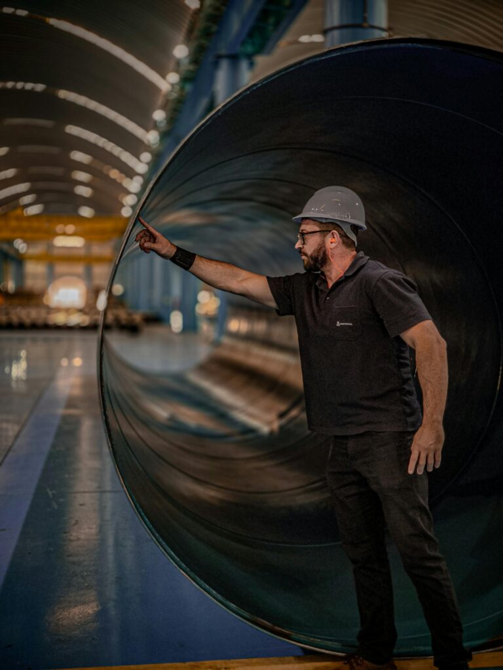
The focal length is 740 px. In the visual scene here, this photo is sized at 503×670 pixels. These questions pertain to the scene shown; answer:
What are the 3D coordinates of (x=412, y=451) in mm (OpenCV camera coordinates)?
(608, 438, 2799)

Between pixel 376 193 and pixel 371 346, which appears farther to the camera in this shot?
pixel 376 193

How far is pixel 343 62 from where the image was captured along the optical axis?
323 cm

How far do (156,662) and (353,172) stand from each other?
320cm

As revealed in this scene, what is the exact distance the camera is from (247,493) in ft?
19.2

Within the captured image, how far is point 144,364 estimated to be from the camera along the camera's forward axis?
16.3 m

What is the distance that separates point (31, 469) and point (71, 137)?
977 inches

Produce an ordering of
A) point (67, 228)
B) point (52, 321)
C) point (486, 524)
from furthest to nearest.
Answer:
point (67, 228), point (52, 321), point (486, 524)

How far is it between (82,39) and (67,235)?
56.9 feet

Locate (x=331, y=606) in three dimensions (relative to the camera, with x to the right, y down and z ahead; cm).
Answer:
(41, 137, 375)

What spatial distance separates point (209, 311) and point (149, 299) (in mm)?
3688

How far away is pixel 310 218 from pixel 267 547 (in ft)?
7.49

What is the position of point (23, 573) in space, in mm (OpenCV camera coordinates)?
(-1194, 1252, 3898)

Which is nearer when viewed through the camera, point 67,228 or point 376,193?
point 376,193

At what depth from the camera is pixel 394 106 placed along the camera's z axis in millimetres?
3801

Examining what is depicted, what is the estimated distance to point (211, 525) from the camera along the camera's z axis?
15.0 feet

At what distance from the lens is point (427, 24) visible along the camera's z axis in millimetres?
13211

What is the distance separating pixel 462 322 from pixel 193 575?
2387mm

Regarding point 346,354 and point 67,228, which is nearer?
point 346,354

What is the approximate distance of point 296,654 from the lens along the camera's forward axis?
3.15 metres

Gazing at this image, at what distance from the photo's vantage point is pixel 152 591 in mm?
3715

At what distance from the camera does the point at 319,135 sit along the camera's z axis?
4410 mm

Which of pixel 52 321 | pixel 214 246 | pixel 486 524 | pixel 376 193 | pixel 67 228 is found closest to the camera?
pixel 486 524
